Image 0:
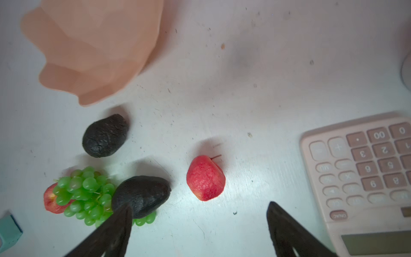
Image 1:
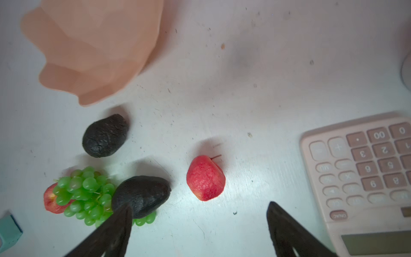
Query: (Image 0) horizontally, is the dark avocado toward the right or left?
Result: Left
